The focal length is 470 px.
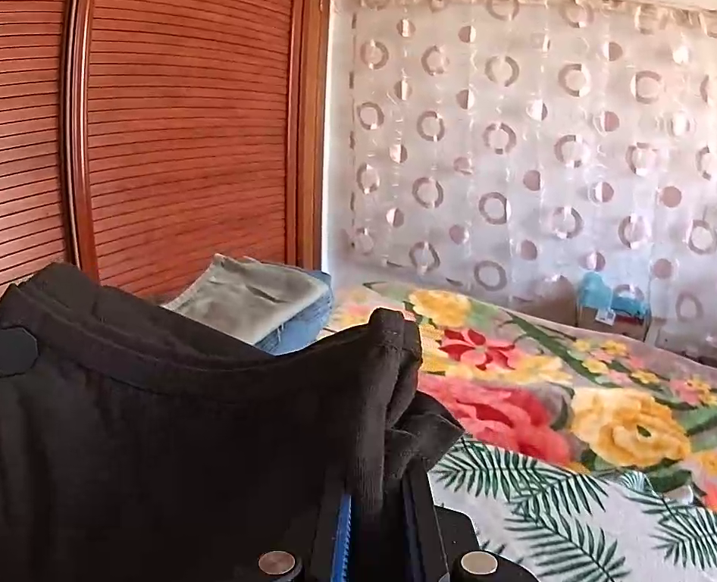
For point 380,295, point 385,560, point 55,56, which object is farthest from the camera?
point 380,295

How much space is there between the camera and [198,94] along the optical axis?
0.98m

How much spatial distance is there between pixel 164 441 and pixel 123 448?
0.052 ft

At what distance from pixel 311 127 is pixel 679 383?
125.8cm

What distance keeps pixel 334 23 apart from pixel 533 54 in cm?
98.6

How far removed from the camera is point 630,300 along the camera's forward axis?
1.80 m

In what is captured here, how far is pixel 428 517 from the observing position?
8.4cm

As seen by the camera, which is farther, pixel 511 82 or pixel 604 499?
pixel 511 82

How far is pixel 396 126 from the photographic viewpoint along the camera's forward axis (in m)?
2.16

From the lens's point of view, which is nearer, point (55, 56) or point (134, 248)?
point (55, 56)

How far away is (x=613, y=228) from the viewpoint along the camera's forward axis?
5.949ft

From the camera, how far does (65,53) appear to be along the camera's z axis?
0.66 meters

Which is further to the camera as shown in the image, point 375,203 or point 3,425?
point 375,203

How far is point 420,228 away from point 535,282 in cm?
58.1

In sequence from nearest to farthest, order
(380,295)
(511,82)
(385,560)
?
1. (385,560)
2. (380,295)
3. (511,82)

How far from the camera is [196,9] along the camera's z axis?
0.90 meters

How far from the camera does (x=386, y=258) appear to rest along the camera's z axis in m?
2.36

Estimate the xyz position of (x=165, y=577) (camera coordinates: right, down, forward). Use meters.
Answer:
(-0.060, 0.085, 0.120)

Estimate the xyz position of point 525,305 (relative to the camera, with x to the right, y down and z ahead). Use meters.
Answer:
(0.744, 0.054, 2.078)

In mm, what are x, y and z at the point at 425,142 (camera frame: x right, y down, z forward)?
(295, -678, 2105)

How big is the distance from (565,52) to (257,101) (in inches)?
52.09

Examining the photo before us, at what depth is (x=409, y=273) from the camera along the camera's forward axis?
2321 millimetres

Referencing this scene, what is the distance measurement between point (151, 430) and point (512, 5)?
7.123 ft
